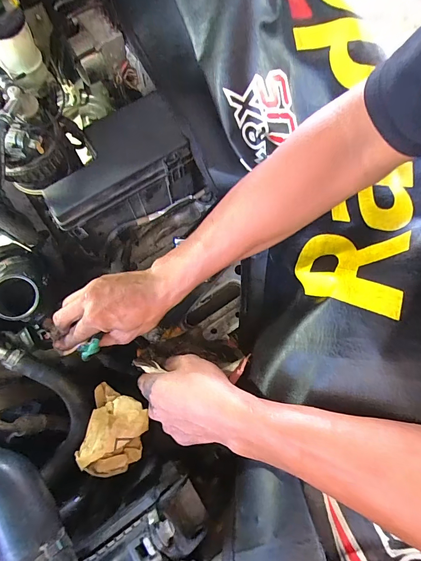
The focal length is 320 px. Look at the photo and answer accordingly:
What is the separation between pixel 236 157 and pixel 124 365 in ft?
1.191

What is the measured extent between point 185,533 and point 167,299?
24.4 centimetres

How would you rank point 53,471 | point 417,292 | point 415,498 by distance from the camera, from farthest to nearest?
point 53,471, point 417,292, point 415,498

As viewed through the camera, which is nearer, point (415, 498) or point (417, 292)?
point (415, 498)

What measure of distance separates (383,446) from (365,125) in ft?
0.843

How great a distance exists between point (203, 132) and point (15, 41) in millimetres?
254

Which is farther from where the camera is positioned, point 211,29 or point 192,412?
point 211,29

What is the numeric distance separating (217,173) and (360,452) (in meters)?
0.367

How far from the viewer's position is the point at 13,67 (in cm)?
41.9

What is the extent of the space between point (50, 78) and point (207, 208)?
0.989ft

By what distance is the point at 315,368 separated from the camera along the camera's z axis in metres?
0.310

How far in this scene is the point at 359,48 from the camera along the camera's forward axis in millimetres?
337

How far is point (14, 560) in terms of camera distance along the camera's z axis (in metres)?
0.262

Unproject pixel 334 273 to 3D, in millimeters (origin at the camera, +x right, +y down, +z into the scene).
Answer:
(127, -8, 326)

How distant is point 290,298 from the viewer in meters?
0.387

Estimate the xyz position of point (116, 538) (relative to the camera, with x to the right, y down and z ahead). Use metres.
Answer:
(-0.091, 0.249, 0.308)

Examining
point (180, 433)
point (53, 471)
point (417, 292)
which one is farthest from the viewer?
point (53, 471)

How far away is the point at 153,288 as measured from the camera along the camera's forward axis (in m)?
0.384

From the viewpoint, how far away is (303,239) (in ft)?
1.269

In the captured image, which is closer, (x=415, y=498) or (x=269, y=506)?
(x=415, y=498)

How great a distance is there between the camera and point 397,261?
1.004 ft

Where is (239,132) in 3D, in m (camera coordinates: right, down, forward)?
(0.039, -0.199, 0.429)

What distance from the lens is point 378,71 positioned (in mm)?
243
